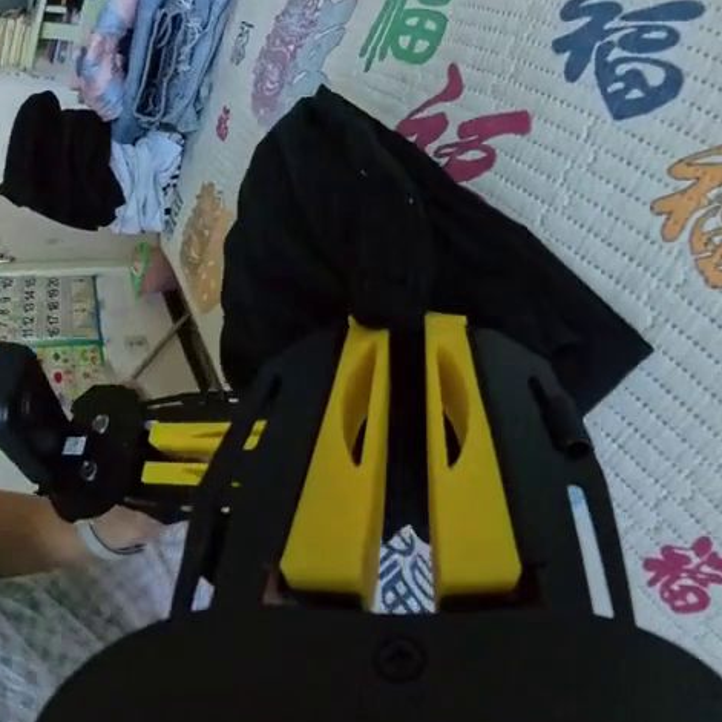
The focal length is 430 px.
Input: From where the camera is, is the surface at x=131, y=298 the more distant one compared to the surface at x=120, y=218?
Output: Yep
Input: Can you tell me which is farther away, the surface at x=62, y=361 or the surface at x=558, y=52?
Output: The surface at x=62, y=361
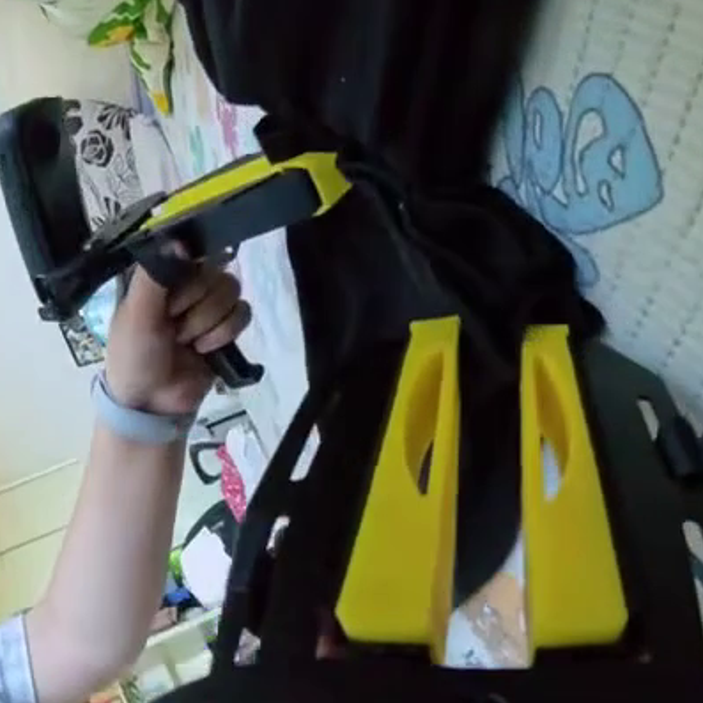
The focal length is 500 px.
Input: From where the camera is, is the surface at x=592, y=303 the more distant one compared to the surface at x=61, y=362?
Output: Nope
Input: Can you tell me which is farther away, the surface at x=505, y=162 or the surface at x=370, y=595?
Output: The surface at x=505, y=162
